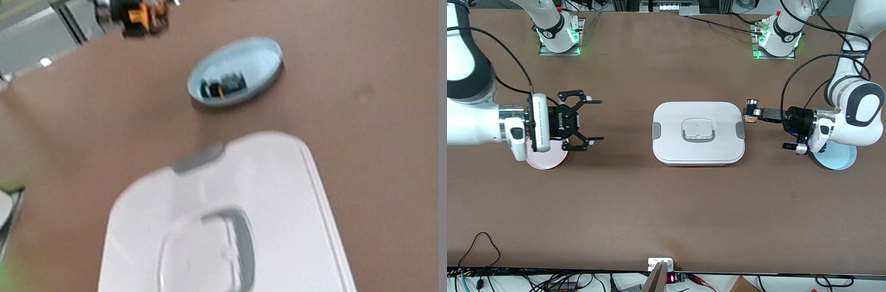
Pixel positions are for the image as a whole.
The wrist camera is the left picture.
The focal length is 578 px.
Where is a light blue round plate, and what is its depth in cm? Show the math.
Location: (235, 73)
Edges: (191, 95), (281, 50)
Size in pixels = sqrt((281 - 191)^2 + (95 - 50)^2) = 101 px
True size: about 18.5 cm
Depth = focal length * true size / size in pixels = 578 * 18.5 / 101 = 105.9 cm
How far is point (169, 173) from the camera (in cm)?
64.7
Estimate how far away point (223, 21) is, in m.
1.29
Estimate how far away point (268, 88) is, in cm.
100.3
